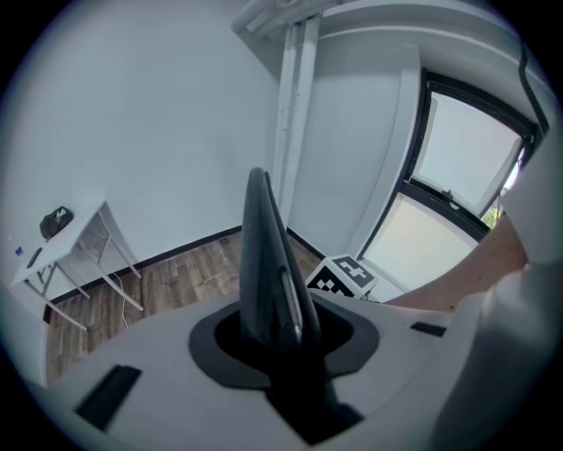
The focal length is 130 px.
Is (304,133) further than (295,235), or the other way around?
(295,235)

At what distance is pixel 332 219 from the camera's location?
1.077 m

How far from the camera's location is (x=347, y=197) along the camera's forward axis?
0.906 m

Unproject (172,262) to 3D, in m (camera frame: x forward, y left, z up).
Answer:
(1.060, 1.058, -0.364)

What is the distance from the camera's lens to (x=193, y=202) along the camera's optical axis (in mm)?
1046

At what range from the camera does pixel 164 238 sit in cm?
99.3

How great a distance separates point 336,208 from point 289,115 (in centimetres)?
78.6

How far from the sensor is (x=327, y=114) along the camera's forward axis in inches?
30.65

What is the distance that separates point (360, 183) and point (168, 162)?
1.399 m

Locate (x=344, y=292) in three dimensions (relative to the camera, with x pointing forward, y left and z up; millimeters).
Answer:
(131, -70, -74)

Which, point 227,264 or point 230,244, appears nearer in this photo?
point 227,264

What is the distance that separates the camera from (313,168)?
1.058m

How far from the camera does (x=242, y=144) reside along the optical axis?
1.077m

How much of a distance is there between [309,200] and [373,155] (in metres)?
0.656

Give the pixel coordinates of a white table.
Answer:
(76, 243)

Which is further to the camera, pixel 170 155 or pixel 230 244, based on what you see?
pixel 230 244

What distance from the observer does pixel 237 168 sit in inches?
46.26

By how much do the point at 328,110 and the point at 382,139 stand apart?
0.450 metres
